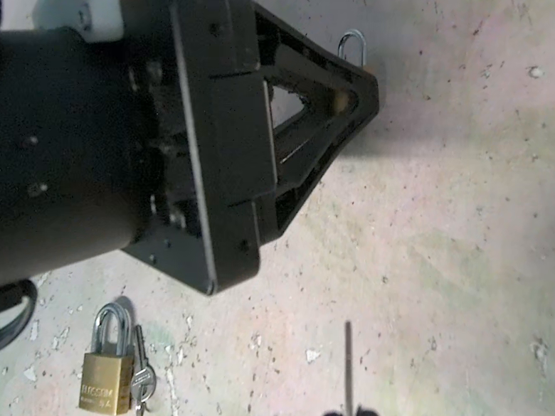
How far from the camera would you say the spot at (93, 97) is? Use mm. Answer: 113
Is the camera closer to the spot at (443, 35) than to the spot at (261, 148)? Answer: No
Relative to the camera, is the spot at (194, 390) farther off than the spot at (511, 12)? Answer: Yes
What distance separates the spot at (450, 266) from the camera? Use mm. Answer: 171
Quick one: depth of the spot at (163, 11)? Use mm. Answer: 100
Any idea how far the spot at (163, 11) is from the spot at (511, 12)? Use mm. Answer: 133
